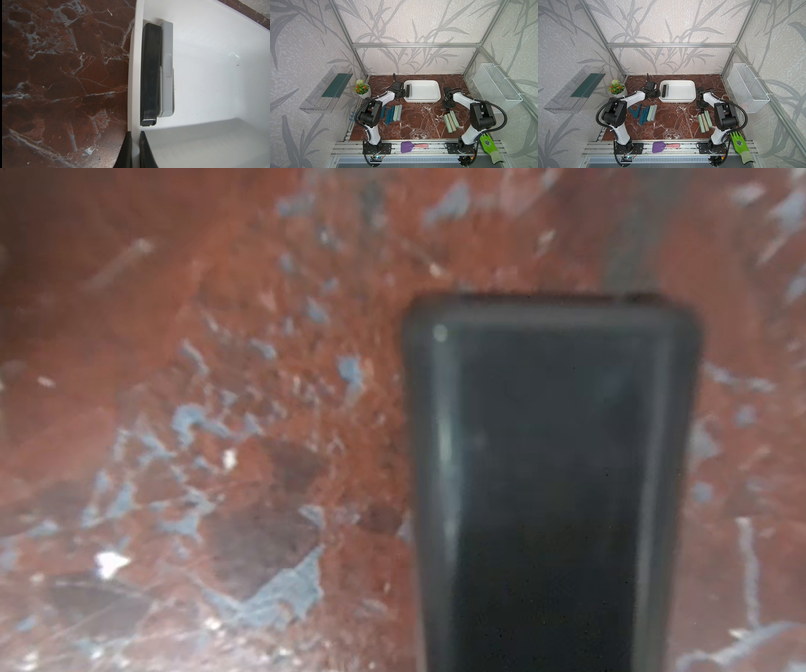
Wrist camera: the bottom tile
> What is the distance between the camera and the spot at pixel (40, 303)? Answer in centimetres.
It's 9.9 centimetres away.
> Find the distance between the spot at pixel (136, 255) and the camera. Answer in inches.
3.8 inches or so.
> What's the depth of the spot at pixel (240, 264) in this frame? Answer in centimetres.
It's about 9.6 centimetres away.
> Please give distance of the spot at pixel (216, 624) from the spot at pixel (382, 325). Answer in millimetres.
The distance is about 52 millimetres.
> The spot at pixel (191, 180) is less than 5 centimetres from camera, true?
No.
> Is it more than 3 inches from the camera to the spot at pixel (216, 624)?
Yes.
